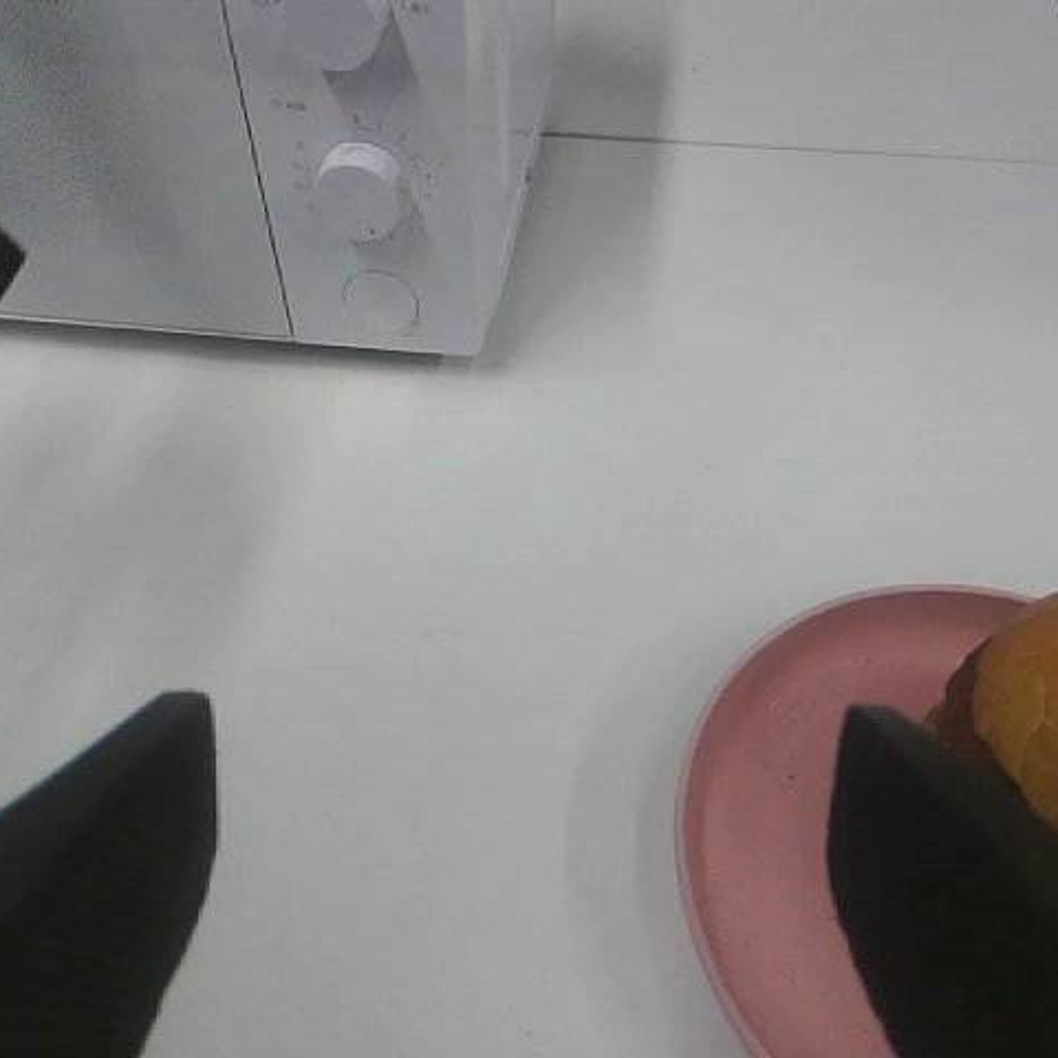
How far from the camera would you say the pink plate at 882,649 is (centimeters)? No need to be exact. The distance from the camera to the pink plate at 882,649 is 40 centimeters.
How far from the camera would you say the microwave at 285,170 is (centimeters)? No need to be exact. The distance from the camera to the microwave at 285,170 is 46 centimeters.
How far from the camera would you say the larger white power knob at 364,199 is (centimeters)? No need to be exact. The distance from the camera to the larger white power knob at 364,199 is 45 centimeters.
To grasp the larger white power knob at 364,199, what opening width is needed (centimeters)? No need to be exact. The larger white power knob at 364,199 is approximately 4 centimeters in width.
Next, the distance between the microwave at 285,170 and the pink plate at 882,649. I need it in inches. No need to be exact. In the real scene, the microwave at 285,170 and the pink plate at 882,649 are separated by 12 inches, point to point.
